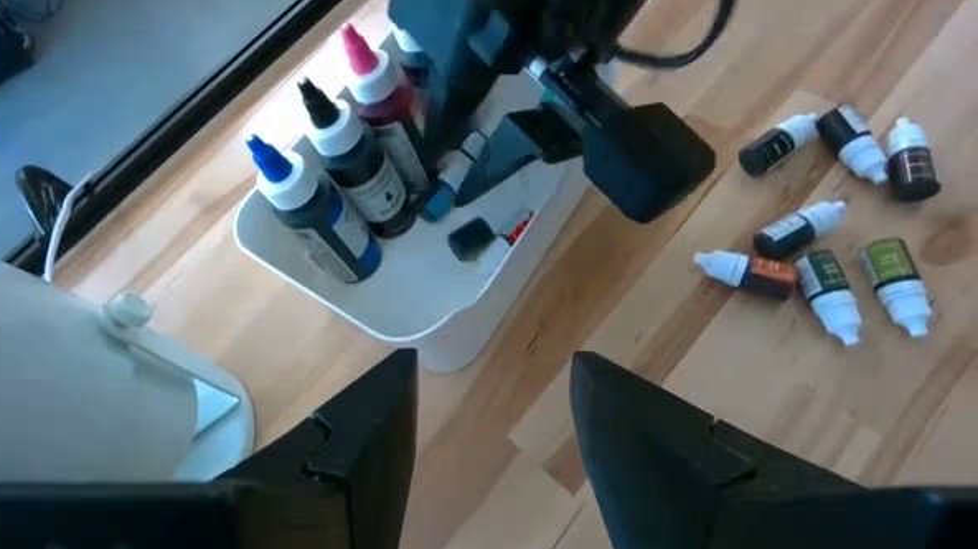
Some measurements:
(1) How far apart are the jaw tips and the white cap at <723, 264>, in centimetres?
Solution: 22.5cm
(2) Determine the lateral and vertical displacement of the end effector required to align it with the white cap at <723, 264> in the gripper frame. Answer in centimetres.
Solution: Right: 13.4cm, down: 3.2cm
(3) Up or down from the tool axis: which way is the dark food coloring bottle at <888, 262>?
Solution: Down
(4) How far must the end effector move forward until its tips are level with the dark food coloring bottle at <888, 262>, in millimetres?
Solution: 157mm
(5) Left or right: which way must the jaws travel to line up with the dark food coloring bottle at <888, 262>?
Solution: Right
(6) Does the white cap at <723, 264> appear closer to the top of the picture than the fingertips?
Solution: Yes
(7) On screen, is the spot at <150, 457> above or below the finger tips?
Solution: Below
